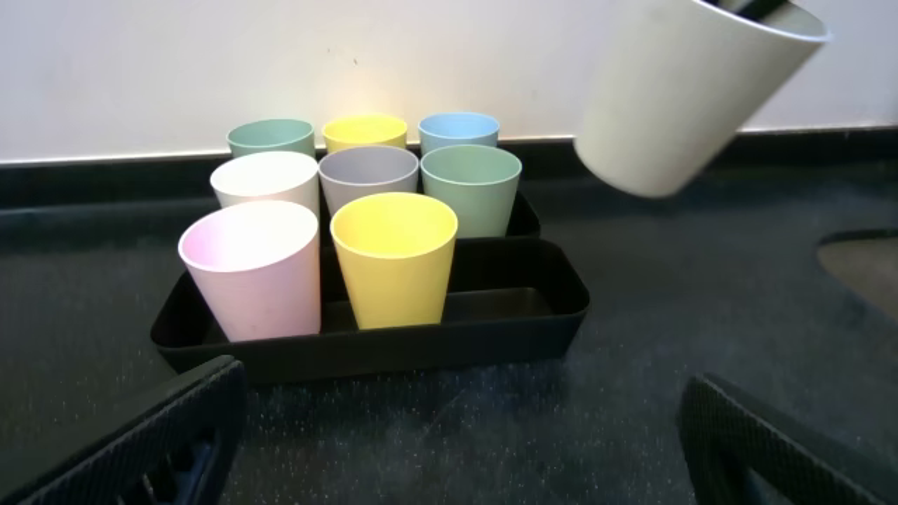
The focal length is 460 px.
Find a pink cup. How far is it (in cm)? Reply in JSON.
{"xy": [247, 250], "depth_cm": 28.8}
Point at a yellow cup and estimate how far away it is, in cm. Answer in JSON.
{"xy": [394, 229], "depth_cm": 30.4}
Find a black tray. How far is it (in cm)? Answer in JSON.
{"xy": [519, 295], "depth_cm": 34.7}
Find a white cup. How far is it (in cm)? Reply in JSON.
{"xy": [696, 63], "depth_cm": 17.3}
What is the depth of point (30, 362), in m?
0.29
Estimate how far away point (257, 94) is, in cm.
43.7
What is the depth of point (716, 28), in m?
0.17
